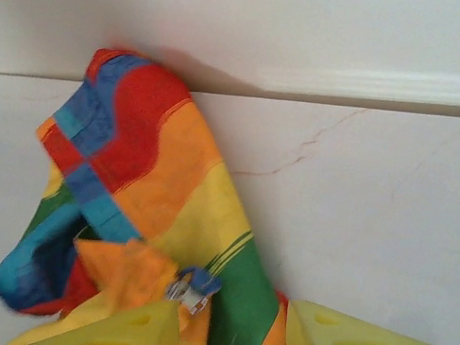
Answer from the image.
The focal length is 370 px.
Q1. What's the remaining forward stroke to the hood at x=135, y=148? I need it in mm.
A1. About 219 millimetres along the axis.

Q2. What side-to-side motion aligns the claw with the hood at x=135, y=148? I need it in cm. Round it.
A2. My estimate is 8 centimetres to the left.

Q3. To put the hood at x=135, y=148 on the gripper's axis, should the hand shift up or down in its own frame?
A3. Move down.

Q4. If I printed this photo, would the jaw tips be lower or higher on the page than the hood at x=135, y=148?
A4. In the photo, the jaw tips appear lower than the hood at x=135, y=148.

